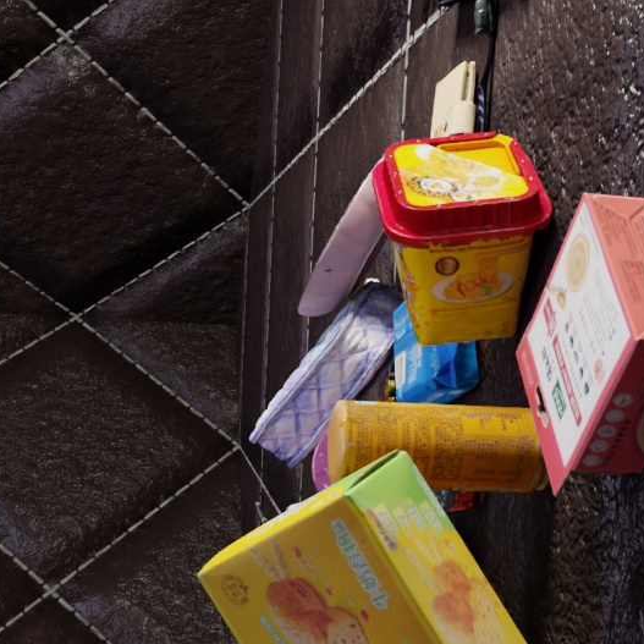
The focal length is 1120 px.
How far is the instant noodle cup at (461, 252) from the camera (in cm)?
80.8
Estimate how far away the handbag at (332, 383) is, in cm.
115.1
